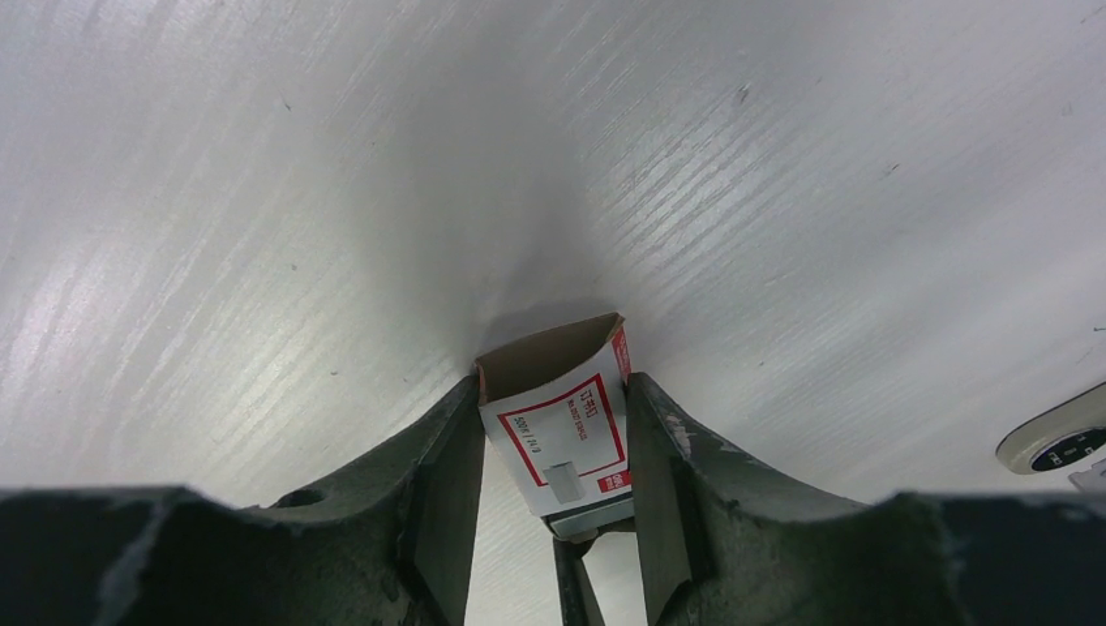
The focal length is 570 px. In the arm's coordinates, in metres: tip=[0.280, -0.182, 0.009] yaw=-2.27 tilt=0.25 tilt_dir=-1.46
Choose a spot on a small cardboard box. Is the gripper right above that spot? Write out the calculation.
Small cardboard box: at (554, 374)
Going straight down, the gripper lands at: (554, 385)
Gap right in the image ≈ -0.001 m
Gap up in the image ≈ 0.009 m
Image right, in the arm's axes = (cos(yaw), sin(yaw)) = (cos(-2.27), sin(-2.27)) = (-0.644, -0.765)
Image up, in the arm's axes = (-sin(yaw), cos(yaw)) = (0.765, -0.644)
Move = gap right × image right + gap up × image up = -0.001 × (-0.644, -0.765) + 0.009 × (0.765, -0.644) = (0.008, -0.005) m
New position = tip + move = (0.280, -0.182) + (0.008, -0.005) = (0.288, -0.187) m
Length of the move = √(0.008² + (-0.005)²) = 0.009 m
Lined up (within 0.02 m)? 0.009 < 0.02, so yes
